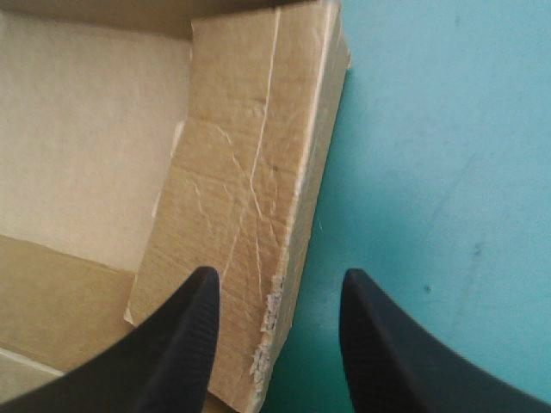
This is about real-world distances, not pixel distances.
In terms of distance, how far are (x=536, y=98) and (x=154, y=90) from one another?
249mm

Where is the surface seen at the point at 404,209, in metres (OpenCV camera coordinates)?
(0.081, 0.014, 0.268)

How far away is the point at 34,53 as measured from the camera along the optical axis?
0.335 metres

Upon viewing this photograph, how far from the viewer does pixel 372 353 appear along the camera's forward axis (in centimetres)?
8.9

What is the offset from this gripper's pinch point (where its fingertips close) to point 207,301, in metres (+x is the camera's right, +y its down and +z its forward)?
(-0.017, -0.004, -0.019)

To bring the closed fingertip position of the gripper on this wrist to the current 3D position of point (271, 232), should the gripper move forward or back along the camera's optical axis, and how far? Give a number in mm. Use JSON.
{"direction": "forward", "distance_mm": 67}

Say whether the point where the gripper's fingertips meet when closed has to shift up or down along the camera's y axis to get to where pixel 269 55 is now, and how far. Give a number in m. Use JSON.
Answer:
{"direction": "up", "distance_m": 0.094}

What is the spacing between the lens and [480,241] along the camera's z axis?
0.841ft

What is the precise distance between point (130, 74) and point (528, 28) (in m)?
0.265

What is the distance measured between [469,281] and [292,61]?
0.171 meters

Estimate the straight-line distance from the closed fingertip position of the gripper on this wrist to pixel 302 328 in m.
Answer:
0.171

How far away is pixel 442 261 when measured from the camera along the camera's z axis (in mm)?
261

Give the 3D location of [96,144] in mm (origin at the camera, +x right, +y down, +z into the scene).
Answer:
(-133, -32, 320)

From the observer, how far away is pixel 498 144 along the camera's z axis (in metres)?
0.256

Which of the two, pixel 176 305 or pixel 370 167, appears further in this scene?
pixel 370 167

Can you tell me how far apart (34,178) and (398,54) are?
11.13 inches

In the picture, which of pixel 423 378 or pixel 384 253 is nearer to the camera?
pixel 423 378

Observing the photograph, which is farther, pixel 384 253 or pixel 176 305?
pixel 384 253

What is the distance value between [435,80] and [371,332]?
0.218 metres

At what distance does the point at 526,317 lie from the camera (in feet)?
0.817

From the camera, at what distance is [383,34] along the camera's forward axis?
0.911ft

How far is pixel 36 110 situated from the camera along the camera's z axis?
1.094 ft

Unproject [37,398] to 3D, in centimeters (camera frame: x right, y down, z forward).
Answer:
(-3.3, 3.0, 6.0)

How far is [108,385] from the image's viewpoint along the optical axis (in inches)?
2.55

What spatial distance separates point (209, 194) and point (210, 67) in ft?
0.229
